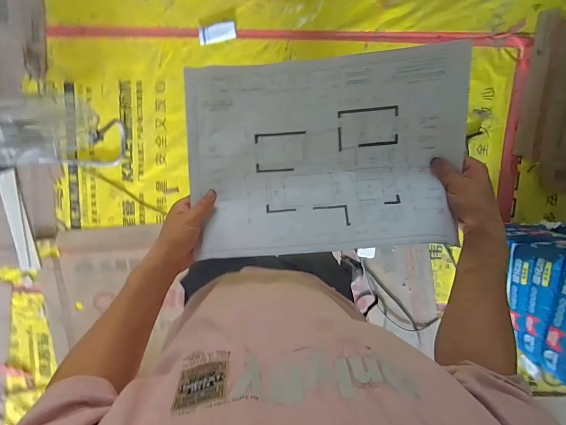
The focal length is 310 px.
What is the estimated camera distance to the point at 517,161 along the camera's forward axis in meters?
1.288

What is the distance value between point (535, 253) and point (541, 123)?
575mm

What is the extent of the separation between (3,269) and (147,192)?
0.747 metres

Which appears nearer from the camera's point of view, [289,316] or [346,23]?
[289,316]

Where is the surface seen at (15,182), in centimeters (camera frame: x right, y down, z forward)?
(-117.2, -13.2, 137.4)

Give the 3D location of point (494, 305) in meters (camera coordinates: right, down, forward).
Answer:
(0.283, 0.125, 0.420)

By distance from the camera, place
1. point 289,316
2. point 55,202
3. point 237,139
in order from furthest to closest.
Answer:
1. point 55,202
2. point 237,139
3. point 289,316

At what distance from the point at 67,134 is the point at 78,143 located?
5.7 cm

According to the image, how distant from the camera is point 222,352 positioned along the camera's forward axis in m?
0.296

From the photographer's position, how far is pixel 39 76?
133.9 cm

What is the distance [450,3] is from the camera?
3.978 ft

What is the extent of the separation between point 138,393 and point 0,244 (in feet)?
5.225

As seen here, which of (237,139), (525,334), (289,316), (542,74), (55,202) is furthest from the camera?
(55,202)

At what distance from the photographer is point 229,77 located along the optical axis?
0.473m

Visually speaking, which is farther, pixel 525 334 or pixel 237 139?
pixel 525 334

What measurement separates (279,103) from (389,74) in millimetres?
165

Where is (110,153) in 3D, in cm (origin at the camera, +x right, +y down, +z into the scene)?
(-75.2, -25.6, 136.4)

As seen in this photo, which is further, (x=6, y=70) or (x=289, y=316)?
(x=6, y=70)

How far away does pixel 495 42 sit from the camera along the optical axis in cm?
123.7

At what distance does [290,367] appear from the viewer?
0.919 feet

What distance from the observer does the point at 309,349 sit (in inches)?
12.20

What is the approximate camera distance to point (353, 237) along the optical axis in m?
0.460

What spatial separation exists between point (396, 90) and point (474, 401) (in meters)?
0.391
